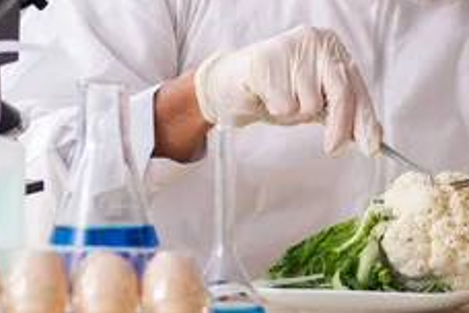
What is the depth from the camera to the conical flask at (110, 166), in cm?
165.1
